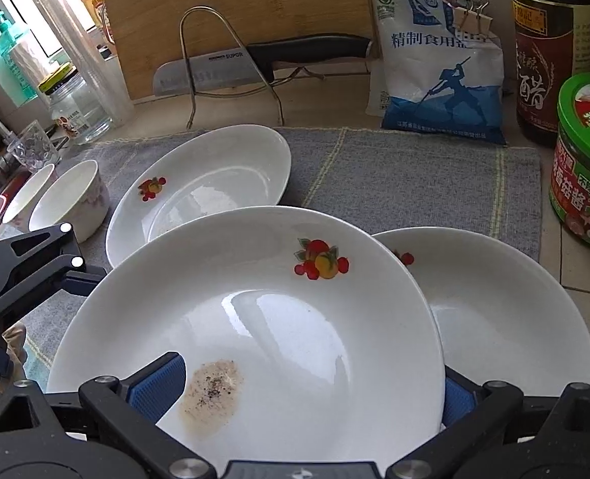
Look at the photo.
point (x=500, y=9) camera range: 27.9 cm.
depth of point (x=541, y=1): 17.6 cm.
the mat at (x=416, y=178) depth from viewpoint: 28.0 cm.
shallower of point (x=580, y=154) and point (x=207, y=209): Point (x=580, y=154).
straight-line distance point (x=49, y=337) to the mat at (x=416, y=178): 36.3 cm.
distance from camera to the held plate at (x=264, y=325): 16.4 cm.
